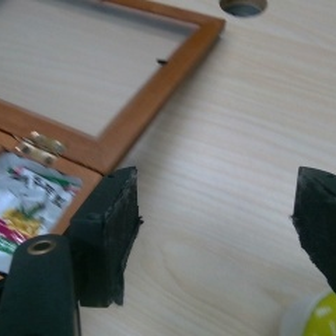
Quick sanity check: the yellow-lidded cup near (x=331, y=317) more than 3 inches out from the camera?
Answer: yes
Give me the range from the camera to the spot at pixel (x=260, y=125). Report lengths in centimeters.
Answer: Looks like 23.4 centimeters.
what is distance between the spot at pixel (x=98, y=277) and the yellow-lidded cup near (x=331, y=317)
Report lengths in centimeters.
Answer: My estimate is 9.0 centimeters.
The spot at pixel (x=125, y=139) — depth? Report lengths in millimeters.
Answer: It's about 182 millimeters away.
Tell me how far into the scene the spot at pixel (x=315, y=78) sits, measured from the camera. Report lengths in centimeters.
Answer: Approximately 25.2 centimeters.
